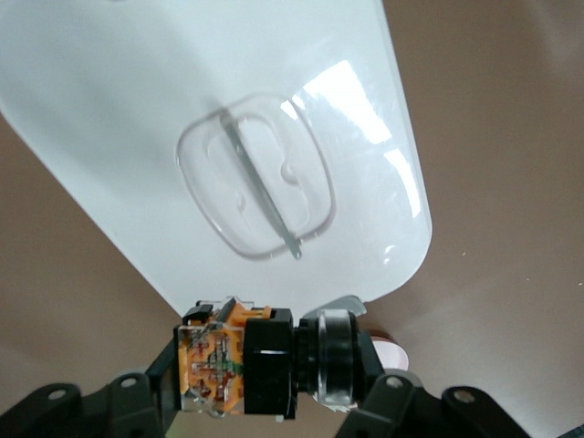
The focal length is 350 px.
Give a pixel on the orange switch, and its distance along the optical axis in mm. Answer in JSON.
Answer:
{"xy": [261, 360], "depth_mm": 122}

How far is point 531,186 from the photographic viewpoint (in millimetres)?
512

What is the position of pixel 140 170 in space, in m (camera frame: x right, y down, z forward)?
(-0.103, -0.035, 0.236)

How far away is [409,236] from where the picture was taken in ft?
1.023

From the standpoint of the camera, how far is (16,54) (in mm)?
190

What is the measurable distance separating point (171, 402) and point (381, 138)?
0.705 ft

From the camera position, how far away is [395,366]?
64.2cm

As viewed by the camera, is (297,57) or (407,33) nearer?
(297,57)

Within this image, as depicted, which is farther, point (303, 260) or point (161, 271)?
point (303, 260)

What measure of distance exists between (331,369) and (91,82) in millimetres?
203

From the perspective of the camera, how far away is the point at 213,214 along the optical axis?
0.265 metres

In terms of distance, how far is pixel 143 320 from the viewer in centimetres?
49.0

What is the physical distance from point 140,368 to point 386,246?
17.08 inches

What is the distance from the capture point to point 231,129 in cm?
23.4

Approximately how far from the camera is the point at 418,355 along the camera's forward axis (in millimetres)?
662

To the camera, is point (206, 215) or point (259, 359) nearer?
point (259, 359)

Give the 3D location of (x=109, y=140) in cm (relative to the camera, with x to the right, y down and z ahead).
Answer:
(-11.7, -5.2, 22.2)
